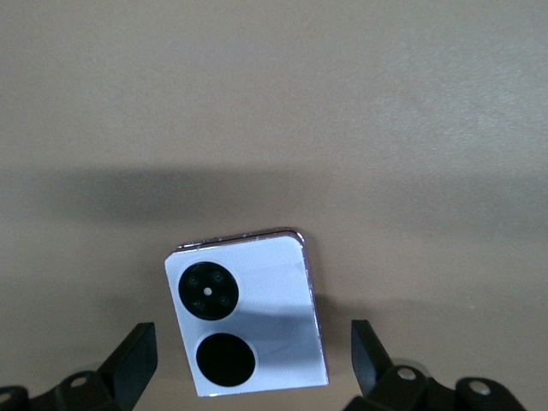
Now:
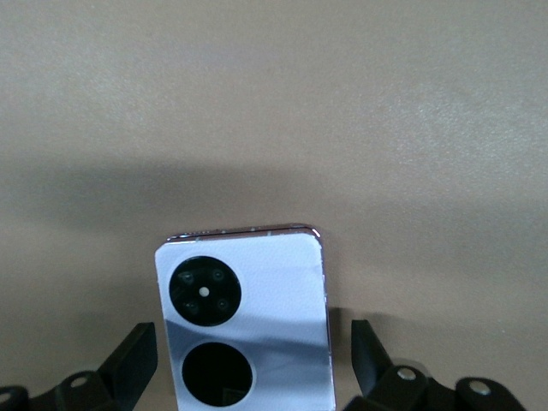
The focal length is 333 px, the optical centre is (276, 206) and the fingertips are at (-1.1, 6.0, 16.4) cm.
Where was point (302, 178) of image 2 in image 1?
[294, 178]
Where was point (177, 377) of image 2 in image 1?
[193, 363]
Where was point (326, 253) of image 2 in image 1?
[310, 251]
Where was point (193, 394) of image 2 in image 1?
[207, 377]
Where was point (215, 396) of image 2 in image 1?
[225, 378]
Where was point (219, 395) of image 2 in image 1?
[229, 377]
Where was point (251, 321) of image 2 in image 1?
[249, 313]
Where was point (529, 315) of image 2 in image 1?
[493, 291]
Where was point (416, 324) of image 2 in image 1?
[395, 306]
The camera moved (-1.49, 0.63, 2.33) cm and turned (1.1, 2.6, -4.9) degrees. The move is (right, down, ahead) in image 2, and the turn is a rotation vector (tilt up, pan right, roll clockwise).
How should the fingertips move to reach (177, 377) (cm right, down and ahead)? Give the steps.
Match in image 1: (193, 363)
Lens distortion: small
Without the rotation = (193, 363) rotated by (-1.1, -2.6, 4.9) degrees = (162, 365)
Parallax in x = 162 - 177 = -15 px
Pixels from centre = 162 - 276 = -114 px
Depth = (focal length * move right - pixels from centre * move ahead) / parallax = (333 * (-1.49) - (-114) * 2.33) / (-15) = (-496.17 - (-265.62)) / (-15) = -230.55 / (-15) = 15.4 cm
Right of the camera = (x - centre x) * depth / focal length = (177 - 276) * 15.4 / 333 = -4.6 cm
Down from the camera = (y - centre y) * depth / focal length = (377 - 206) * 15.4 / 333 = 7.9 cm
From the fingertips = (right, down, depth) - fingertips = (-4.6, 7.9, 15.4) - (-1.1, 6.0, 16.4) = (-3.5, 1.9, -1.0) cm
Between the fingers? maybe
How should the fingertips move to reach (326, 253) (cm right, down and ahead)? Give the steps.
Match in image 1: (310, 251)
Lens distortion: small
Without the rotation = (310, 251) rotated by (-1.1, -2.6, 4.9) degrees = (291, 259)
Parallax in x = 291 - 326 = -35 px
Pixels from centre = 291 - 276 = 15 px
Depth = (focal length * move right - pixels from centre * move ahead) / parallax = (333 * (-1.49) - 15 * 2.33) / (-35) = (-496.17 - 34.95) / (-35) = -531.12 / (-35) = 15.2 cm
Right of the camera = (x - centre x) * depth / focal length = (326 - 276) * 15.2 / 333 = 2.3 cm
Down from the camera = (y - centre y) * depth / focal length = (253 - 206) * 15.2 / 333 = 2.1 cm
From the fingertips = (right, down, depth) - fingertips = (2.3, 2.1, 15.2) - (-1.1, 6.0, 16.4) = (3.4, -3.9, -1.2) cm
Between the fingers? no
